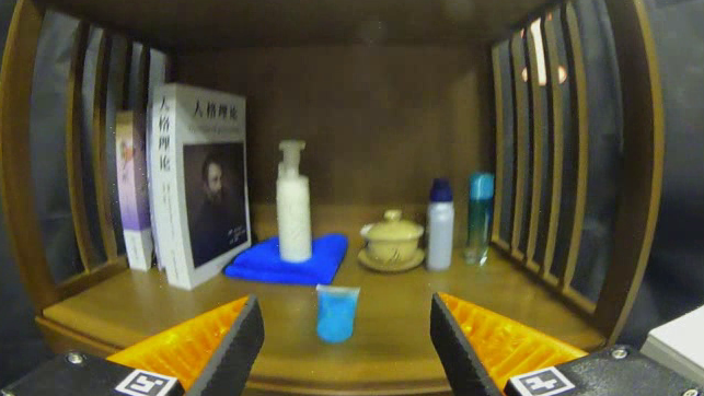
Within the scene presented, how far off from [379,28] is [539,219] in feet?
1.166

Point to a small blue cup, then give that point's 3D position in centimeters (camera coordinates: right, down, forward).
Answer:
[336,313], at (-1.3, 11.8, 30.4)

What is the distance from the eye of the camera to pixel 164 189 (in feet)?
1.172

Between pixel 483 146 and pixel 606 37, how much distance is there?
37.68 inches

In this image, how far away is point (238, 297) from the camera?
1.247 ft

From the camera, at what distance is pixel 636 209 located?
21.5 centimetres

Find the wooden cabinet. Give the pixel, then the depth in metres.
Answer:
[625,178], 0.228 metres

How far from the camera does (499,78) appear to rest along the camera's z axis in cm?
49.3

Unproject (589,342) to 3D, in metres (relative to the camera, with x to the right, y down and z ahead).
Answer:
(0.205, 0.156, 0.239)

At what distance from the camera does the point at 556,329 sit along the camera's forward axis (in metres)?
0.276

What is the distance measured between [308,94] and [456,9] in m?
0.276

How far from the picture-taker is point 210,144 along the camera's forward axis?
0.412 meters

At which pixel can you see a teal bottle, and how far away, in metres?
[480,217], 0.468 metres

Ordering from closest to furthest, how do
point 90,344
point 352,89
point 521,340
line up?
point 521,340, point 90,344, point 352,89

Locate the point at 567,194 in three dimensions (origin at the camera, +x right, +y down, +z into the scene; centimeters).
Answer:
(24.1, 0.4, 35.1)

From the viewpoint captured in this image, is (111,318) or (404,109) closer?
(111,318)

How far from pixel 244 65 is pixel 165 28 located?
168 mm

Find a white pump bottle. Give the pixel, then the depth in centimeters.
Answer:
(293,206), 46.2 centimeters

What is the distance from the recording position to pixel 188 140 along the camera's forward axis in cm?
36.8

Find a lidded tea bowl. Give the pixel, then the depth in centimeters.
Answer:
(392, 241), 44.3 centimeters

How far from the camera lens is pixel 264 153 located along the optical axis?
55.5 cm

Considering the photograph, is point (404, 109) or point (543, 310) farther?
point (404, 109)

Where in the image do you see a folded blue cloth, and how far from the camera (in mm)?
(299, 270), 431 mm
